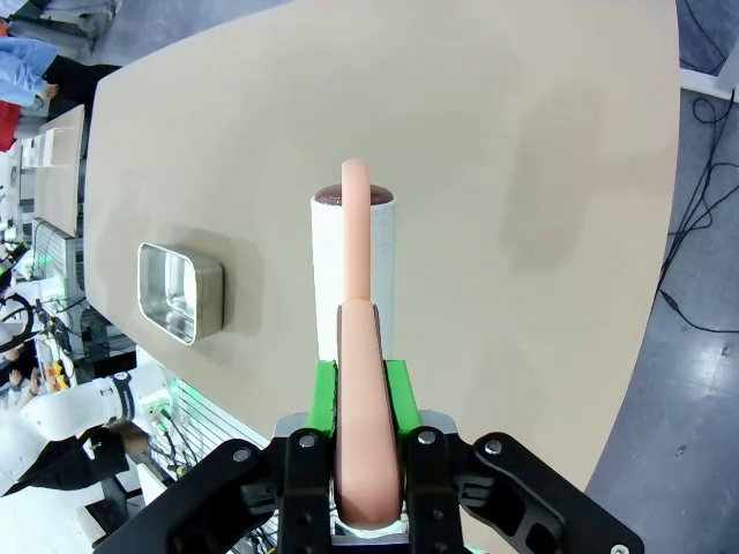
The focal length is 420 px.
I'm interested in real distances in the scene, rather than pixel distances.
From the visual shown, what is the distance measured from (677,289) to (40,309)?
2560 millimetres

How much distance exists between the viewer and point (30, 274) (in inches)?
81.17

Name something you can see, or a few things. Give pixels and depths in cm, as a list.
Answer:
- lint roller [352,278]: 17.3 cm
- steel pan [180,292]: 65.4 cm

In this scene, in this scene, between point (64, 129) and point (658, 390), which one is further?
point (64, 129)

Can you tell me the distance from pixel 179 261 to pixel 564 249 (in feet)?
1.89

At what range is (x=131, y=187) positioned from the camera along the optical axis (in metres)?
0.73

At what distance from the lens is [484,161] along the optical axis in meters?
0.35

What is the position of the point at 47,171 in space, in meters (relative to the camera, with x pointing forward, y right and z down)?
(1.882, -1.907, -0.670)

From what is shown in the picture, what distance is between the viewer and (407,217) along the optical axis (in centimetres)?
40.3

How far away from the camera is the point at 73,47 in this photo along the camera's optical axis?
3.05m

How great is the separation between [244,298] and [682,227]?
3.752 ft

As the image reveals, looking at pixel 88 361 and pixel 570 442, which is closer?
pixel 570 442

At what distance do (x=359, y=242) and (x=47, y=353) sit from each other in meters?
2.74

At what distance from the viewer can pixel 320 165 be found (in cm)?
45.6

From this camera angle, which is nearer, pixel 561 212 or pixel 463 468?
pixel 463 468

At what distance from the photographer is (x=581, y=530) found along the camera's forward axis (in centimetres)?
7.1

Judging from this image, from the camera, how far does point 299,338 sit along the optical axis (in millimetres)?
503

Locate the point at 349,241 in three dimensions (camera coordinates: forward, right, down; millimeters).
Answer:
(172, -9, -18)
